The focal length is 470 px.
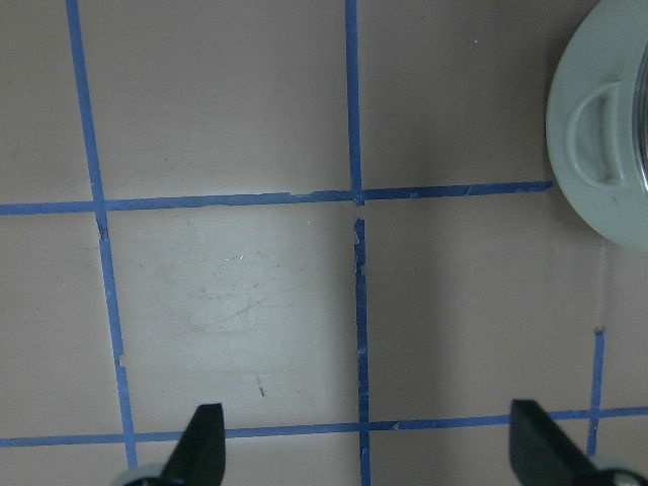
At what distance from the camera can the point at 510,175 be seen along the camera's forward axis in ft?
1.44

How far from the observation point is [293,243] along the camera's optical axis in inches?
17.52

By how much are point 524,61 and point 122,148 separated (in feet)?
1.22

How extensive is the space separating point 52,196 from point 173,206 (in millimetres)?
112

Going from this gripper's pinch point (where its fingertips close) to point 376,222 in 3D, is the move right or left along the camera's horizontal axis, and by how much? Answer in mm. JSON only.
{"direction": "right", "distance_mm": 33}

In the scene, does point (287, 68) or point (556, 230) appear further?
point (556, 230)

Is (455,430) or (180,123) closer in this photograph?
(180,123)

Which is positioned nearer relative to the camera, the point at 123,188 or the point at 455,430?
the point at 123,188

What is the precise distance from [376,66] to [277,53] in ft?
0.29

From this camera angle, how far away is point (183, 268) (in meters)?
0.45

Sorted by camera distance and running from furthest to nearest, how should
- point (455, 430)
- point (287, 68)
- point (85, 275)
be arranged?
1. point (455, 430)
2. point (85, 275)
3. point (287, 68)

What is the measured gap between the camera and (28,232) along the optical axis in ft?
1.44

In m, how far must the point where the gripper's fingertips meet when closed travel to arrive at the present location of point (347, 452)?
0.37

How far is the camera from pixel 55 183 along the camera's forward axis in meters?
0.43

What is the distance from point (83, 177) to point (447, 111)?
13.32 inches

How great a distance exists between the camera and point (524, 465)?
0.440 ft

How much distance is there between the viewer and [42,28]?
1.331 feet

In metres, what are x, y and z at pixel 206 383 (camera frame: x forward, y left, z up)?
(0.471, 0.123, -0.142)

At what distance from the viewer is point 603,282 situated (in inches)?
18.09

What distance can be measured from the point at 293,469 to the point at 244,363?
128mm

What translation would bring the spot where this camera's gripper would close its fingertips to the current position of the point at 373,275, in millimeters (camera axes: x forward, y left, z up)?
(293, -31, 26)

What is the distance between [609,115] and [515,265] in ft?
0.58

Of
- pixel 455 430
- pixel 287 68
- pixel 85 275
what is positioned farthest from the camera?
pixel 455 430

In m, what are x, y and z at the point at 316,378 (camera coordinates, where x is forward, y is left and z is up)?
(0.472, 0.012, -0.137)

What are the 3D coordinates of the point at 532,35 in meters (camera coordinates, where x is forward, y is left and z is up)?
(0.414, -0.180, 0.183)

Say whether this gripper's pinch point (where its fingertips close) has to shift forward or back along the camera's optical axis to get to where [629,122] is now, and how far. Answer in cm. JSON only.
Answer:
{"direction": "forward", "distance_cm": 14.4}

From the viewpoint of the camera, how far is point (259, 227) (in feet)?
1.45
